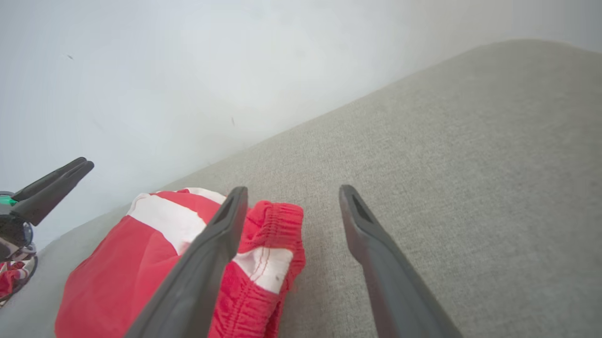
<question>depth from camera for the spot at (82, 183)</question>
<answer>60.2 cm</answer>
<question>Is the spot at (336, 127) or is the spot at (82, 74) the farther one from the camera?</question>
<answer>The spot at (82, 74)</answer>
<question>Figure out the depth difference between the spot at (235, 92) and the closer spot at (198, 301)</question>
<answer>39.8 cm</answer>
<question>Compute the depth of the spot at (231, 84) in camera coordinates.</question>
<answer>45.0 cm</answer>
<question>Guess how far the spot at (291, 105) is from the lens.</question>
<answer>48.0 cm</answer>
<question>I'd like to know the distance between the spot at (82, 183) and the spot at (235, 92).</question>
<answer>51.8 cm</answer>
<question>Estimate the real-world distance between the spot at (198, 301) and the spot at (231, 84).</question>
<answer>46.7 cm</answer>
